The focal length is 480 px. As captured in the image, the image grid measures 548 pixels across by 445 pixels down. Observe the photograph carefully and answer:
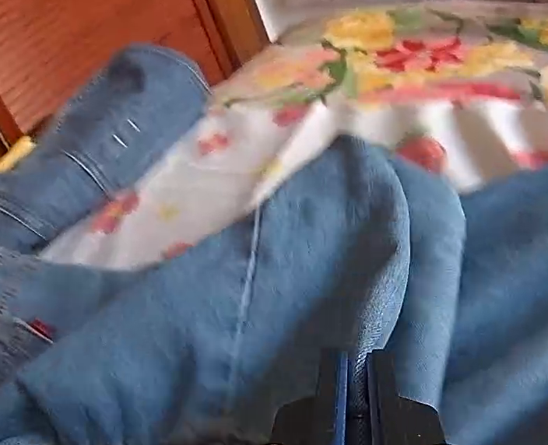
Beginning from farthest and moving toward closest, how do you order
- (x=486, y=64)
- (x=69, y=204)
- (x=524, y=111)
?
(x=486, y=64)
(x=69, y=204)
(x=524, y=111)

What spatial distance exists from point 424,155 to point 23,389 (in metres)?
0.260

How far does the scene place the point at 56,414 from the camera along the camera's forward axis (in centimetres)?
15.7

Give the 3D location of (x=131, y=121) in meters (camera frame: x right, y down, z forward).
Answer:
(-0.128, -0.089, 0.414)

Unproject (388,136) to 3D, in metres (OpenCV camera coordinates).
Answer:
(0.080, -0.062, 0.338)

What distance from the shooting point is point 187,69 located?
458 mm

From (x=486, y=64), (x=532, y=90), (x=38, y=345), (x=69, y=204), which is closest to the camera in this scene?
(x=38, y=345)

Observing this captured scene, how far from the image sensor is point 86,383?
0.528 feet

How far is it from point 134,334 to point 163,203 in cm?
22.7

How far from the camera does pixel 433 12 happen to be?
1223 millimetres

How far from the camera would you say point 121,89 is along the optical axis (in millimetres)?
468

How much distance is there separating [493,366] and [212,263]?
108mm

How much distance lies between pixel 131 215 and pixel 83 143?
0.287 ft

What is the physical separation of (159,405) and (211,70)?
1.318 m

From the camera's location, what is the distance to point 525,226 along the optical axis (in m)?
0.202

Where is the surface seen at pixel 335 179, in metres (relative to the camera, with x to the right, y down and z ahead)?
(0.024, -0.017, 0.194)

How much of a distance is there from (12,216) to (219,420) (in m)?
0.307

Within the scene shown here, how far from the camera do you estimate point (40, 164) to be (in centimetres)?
41.1

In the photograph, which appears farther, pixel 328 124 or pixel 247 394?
pixel 328 124

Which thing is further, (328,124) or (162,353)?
(328,124)

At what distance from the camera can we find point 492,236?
20.4 cm

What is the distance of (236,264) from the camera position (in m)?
0.177

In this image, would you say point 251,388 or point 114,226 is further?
point 114,226
